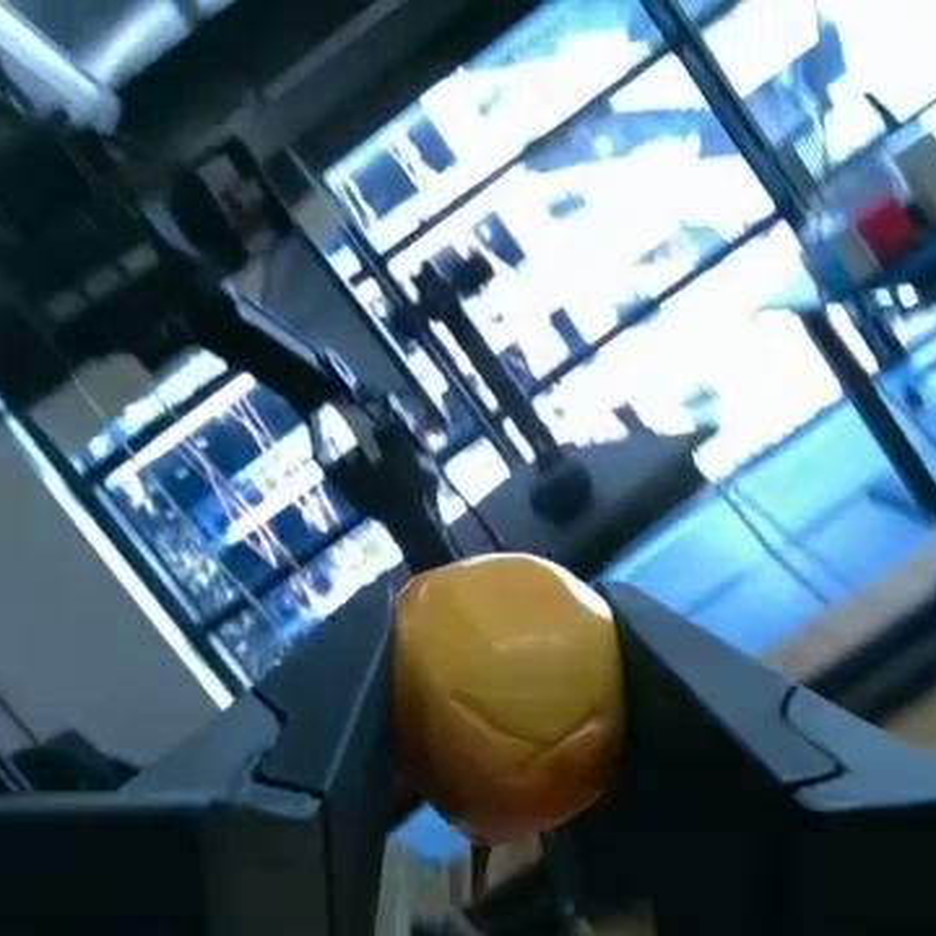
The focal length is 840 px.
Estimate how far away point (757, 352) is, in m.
3.48
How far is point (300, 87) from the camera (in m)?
3.39
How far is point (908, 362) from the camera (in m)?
3.25
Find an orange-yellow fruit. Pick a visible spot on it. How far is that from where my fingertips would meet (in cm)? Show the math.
Where the fingertips would meet: at (506, 611), depth ≈ 10.9 cm
Orange-yellow fruit: at (503, 640), depth ≈ 8.8 cm
Ahead = object depth − fingertip depth = 8.8 − 10.9 = -2.1 cm
Right of the fingertips ≈ -0.2 cm
Down from the fingertips ≈ -0.1 cm
Straight-line distance = √(ahead² + right² + down²) = √((-2.1)² + (-0.2)² + (-0.1)²) = 2.1 cm
